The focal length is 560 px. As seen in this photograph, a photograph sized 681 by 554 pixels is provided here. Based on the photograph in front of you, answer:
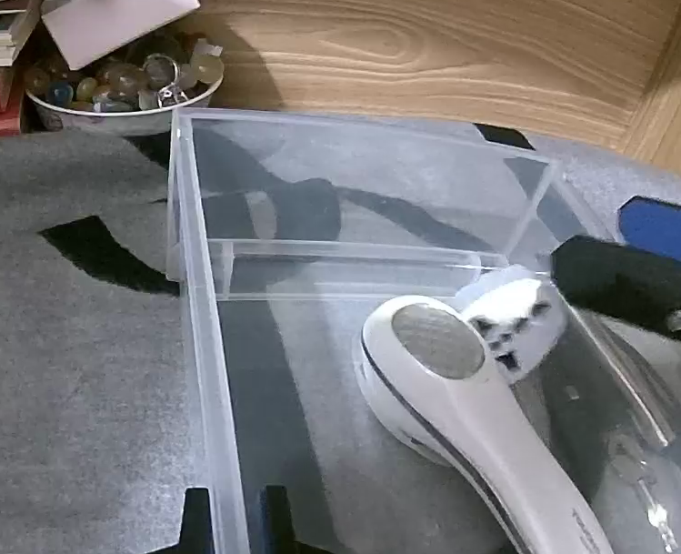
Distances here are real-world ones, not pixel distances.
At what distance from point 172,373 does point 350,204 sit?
3.66 inches

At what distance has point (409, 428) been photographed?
0.180m

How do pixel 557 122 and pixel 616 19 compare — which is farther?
pixel 557 122

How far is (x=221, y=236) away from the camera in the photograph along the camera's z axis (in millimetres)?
210

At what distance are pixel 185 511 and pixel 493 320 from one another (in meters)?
0.139

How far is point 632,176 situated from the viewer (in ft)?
1.335

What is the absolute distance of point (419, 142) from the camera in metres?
0.207

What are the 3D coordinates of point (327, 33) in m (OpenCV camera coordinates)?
(-0.003, -0.167, 0.359)

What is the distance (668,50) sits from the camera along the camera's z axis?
43.7cm

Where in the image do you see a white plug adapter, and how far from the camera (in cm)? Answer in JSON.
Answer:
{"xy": [515, 323], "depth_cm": 20.2}

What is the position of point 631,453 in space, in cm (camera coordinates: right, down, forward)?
(13.7, 7.3, 22.4)

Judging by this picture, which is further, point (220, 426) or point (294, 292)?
point (294, 292)

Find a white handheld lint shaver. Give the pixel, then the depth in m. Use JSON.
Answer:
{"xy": [493, 450], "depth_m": 0.167}

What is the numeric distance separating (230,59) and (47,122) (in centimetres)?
14.4

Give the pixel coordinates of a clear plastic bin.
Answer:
(229, 468)

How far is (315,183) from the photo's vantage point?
207 millimetres

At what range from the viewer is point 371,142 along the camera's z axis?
20.2cm

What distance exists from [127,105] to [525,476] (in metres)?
0.230

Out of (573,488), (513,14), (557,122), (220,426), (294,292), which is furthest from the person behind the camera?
(557,122)

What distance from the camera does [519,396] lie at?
0.228 m
